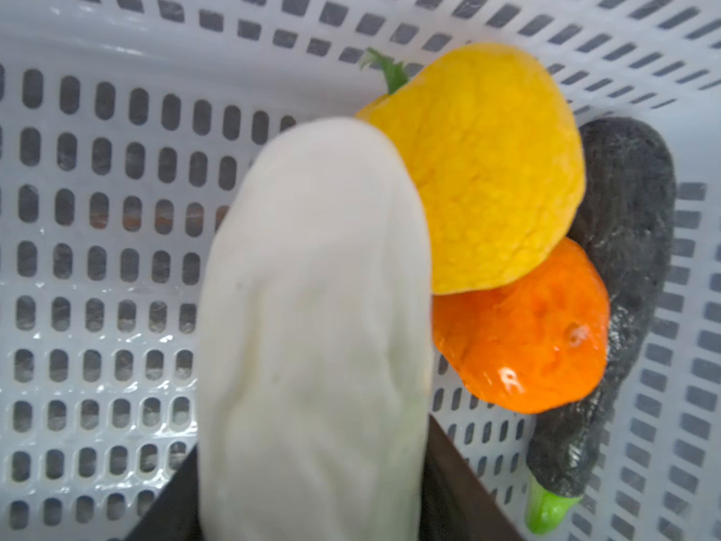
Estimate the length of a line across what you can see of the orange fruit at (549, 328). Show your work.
Real size ≈ 5.1 cm
Endpoints: (455, 370), (609, 302)
Apparent size = sqrt((609 - 455)^2 + (370 - 302)^2) = 168 px
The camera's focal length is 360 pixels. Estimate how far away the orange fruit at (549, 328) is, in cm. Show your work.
Depth = focal length * real size / apparent size = 360 * 5.1 / 168 = 10.9 cm
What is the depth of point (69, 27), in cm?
10.2
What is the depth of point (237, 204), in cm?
6.6
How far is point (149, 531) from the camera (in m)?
0.063
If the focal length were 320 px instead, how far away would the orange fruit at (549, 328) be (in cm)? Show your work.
Depth = focal length * real size / apparent size = 320 * 5.1 / 168 = 9.7 cm
